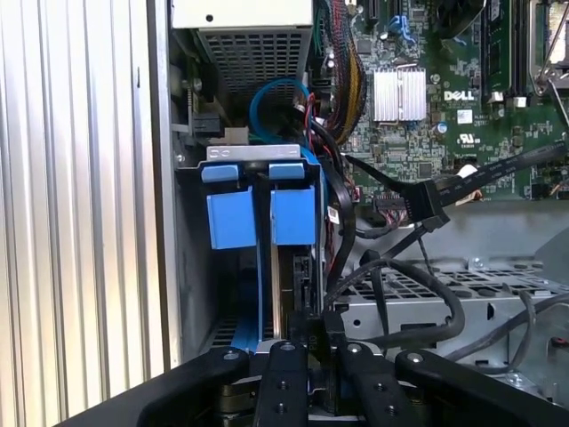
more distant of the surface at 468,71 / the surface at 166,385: The surface at 468,71.
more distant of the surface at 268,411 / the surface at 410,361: The surface at 410,361.
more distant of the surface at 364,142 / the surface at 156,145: The surface at 364,142.
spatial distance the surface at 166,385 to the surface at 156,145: 100 mm.
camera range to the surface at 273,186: 169 mm.
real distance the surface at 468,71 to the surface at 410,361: 285 mm.
